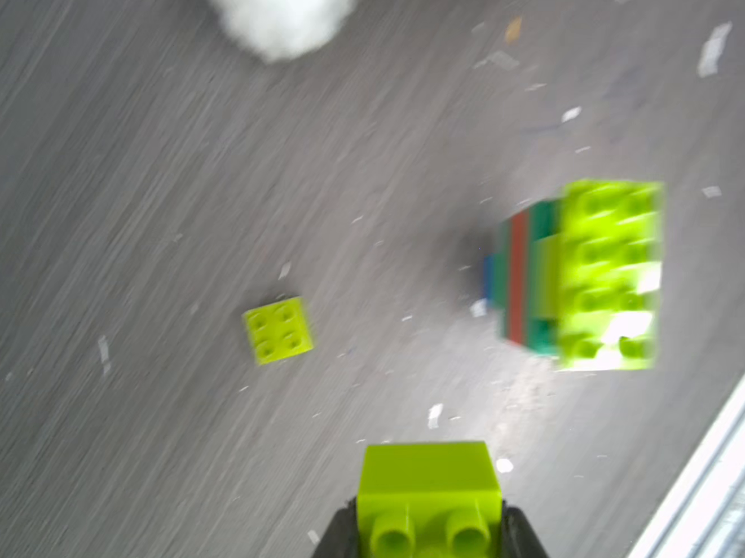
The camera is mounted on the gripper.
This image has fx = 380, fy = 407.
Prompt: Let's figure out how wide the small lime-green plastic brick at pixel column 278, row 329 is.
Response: 1.4 in

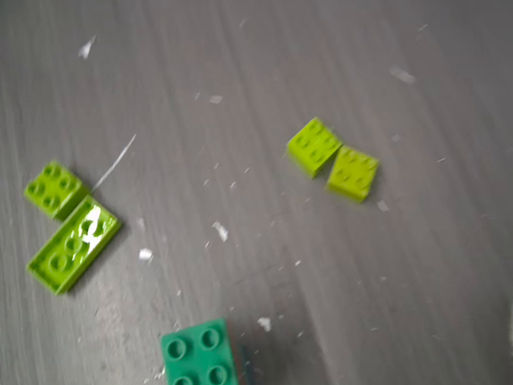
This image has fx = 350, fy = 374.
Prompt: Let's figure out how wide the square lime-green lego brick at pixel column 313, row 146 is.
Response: 1.4 in

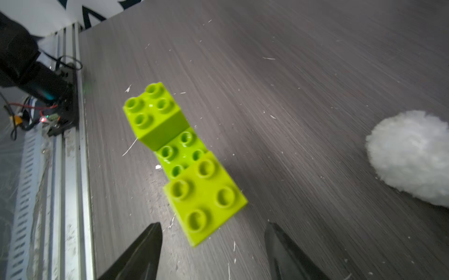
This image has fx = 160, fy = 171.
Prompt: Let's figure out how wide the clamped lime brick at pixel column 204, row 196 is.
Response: 1.3 in

